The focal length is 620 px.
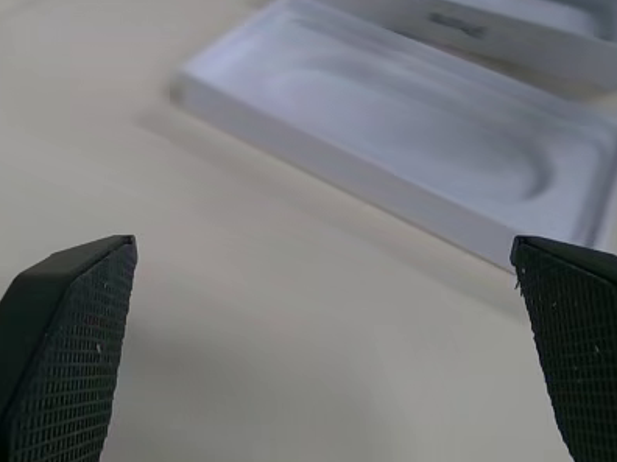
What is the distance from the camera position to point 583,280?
0.084 m

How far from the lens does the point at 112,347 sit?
8.8 centimetres

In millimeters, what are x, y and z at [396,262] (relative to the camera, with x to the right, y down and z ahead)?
(30, 11, 217)

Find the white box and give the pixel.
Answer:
(504,14)

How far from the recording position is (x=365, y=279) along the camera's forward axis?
0.209m

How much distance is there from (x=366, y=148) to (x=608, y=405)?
7.16 inches

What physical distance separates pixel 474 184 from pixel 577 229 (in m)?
0.042

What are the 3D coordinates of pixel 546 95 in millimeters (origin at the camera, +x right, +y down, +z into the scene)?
(109, -62, 286)

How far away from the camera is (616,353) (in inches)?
2.98

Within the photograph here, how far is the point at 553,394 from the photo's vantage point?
90 mm

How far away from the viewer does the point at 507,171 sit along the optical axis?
25.7 centimetres

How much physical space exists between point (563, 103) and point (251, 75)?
143 millimetres

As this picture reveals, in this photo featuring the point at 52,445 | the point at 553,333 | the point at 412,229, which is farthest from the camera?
the point at 412,229

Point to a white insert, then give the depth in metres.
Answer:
[402,125], 0.265 metres

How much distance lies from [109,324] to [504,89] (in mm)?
251

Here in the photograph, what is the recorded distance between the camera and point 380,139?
10.06 inches

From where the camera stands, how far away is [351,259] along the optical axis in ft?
0.704

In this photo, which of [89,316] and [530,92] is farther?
[530,92]
